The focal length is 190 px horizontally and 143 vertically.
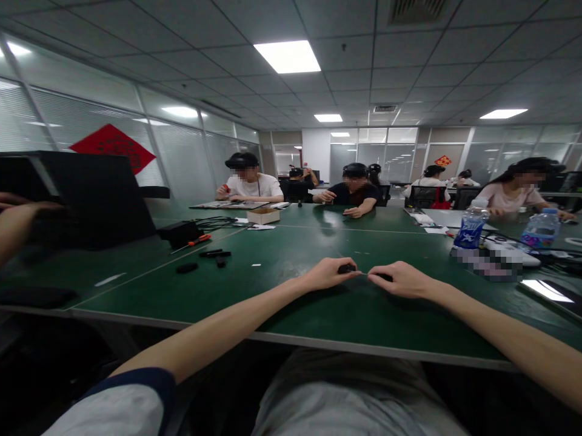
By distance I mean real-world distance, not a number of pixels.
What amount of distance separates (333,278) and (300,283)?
68mm

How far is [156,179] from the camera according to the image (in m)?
4.258

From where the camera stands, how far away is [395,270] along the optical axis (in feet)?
1.019

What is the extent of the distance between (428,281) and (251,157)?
1.556 m

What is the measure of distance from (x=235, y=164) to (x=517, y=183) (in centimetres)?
197.6

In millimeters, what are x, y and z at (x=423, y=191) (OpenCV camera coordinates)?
(1750, -477, 2169)

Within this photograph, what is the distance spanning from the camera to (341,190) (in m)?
1.423

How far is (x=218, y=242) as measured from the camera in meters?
0.729

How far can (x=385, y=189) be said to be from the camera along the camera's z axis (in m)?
2.354

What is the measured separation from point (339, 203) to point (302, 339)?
127.9cm

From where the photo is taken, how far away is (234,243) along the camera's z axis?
72.0 centimetres

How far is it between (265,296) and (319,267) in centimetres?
11.3

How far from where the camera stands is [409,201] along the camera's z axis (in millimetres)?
2432

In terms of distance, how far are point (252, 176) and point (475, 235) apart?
1.454 m

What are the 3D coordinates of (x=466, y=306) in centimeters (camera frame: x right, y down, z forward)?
(26.7, 18.3, 23.4)

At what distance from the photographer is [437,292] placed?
267 millimetres

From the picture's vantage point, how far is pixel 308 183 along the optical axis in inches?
118.54

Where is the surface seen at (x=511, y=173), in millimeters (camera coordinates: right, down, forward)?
(1474, -405, 957)
